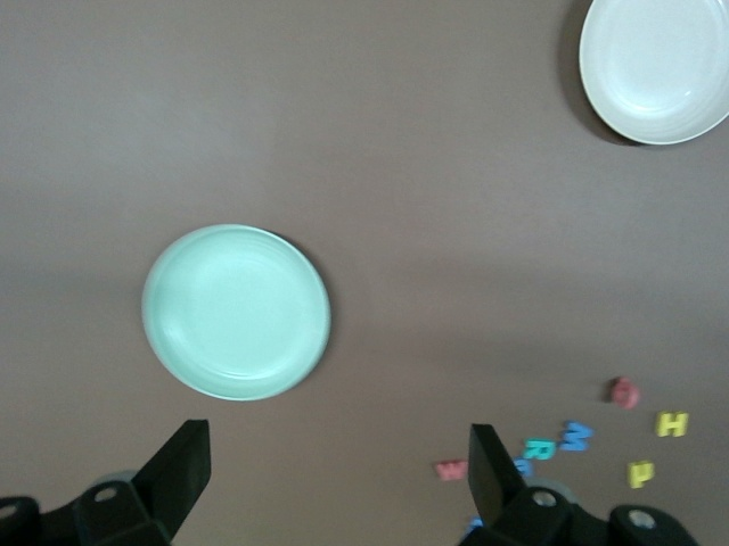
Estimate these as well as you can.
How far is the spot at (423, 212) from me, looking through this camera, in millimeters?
503 mm
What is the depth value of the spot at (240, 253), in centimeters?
49.5 cm
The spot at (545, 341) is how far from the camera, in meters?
0.539 m
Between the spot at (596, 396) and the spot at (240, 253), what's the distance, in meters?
0.472 m
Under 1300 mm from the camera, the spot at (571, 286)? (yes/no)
yes
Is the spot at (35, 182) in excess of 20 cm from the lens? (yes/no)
yes
